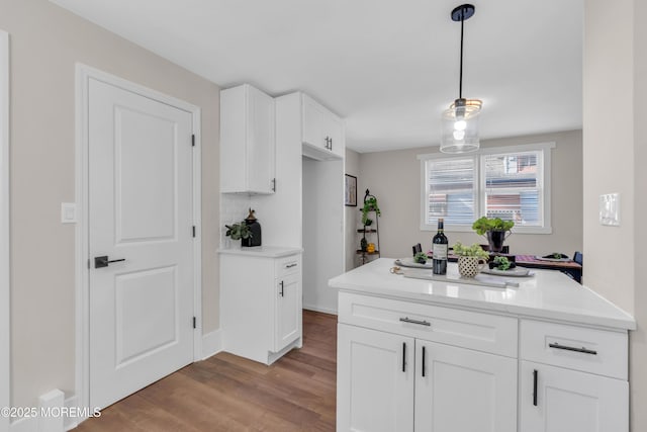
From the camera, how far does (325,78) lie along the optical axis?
2.69 meters

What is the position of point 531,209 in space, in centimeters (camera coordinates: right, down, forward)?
(314, -9, 458)

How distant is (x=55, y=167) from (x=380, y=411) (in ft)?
7.22

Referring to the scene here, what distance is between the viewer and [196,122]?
2588mm

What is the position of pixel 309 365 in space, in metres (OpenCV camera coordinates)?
(-0.12, 1.27, 2.57)

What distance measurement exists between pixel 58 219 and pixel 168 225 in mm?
692

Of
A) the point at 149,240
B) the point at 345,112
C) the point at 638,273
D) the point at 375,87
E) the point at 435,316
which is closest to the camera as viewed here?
the point at 638,273

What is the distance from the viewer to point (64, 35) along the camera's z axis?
1.78m

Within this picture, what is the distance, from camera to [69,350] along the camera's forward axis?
1.79 meters

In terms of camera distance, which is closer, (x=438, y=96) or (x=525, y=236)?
(x=438, y=96)

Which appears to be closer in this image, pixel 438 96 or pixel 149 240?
pixel 149 240

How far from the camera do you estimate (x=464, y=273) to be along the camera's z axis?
1558mm

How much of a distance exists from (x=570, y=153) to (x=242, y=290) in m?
4.80

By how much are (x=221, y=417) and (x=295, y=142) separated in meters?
2.26

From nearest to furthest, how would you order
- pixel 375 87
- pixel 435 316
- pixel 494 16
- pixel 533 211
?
pixel 435 316
pixel 494 16
pixel 375 87
pixel 533 211

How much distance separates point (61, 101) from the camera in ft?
5.79

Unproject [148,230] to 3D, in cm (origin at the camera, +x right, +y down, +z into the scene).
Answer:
(-128, 10, 222)

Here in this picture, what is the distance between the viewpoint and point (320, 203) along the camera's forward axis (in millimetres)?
3953

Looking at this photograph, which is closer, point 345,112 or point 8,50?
point 8,50

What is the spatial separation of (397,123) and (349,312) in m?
3.13

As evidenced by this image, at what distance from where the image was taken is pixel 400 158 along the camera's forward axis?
5.48 m

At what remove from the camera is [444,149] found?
217 cm

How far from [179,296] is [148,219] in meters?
0.68
